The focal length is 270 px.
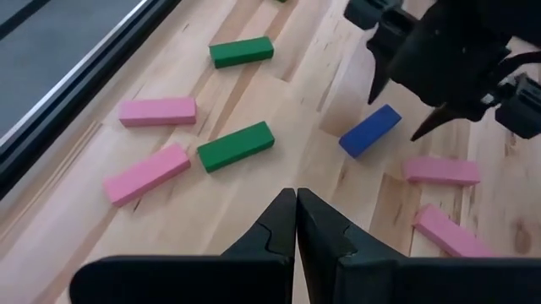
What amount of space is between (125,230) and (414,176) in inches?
11.22

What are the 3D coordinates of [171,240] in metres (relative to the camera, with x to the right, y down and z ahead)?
(-0.090, 0.076, 0.242)

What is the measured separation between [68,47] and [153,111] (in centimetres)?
147.6

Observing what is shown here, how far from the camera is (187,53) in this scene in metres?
0.331

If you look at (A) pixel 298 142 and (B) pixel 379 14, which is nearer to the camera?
(B) pixel 379 14

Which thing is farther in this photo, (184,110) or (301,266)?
(184,110)

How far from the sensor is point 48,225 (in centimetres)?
23.5

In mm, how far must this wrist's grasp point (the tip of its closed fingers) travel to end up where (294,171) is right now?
173

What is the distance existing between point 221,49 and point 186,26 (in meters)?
0.069

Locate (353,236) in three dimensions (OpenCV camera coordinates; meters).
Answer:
(0.020, 0.020, 0.067)

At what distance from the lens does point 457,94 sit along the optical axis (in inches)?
8.73

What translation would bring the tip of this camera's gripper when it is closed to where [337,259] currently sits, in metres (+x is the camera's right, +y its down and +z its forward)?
(0.004, 0.004, -0.050)

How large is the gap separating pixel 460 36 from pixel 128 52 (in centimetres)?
32.7

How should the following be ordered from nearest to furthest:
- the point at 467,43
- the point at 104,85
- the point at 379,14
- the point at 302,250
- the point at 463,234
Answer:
1. the point at 302,250
2. the point at 467,43
3. the point at 379,14
4. the point at 463,234
5. the point at 104,85

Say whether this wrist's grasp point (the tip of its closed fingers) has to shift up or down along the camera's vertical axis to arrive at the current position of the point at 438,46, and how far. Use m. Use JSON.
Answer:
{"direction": "up", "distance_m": 0.099}

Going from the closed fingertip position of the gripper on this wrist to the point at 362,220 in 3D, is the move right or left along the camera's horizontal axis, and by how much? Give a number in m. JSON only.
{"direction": "right", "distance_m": 0.078}

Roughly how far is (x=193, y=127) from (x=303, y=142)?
0.392ft

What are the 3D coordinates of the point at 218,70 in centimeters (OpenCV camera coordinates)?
(-6.4, -10.0, 32.5)

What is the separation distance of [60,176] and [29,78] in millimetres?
1415

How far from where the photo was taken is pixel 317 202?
0.090 m

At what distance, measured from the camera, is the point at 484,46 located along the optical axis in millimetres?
192

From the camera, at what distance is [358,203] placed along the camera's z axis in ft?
0.905

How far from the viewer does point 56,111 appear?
0.262m

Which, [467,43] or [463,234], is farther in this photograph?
[463,234]

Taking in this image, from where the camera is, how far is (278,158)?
28.7 cm

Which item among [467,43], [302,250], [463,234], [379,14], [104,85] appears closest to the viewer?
[302,250]

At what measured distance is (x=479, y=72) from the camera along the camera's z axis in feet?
0.671
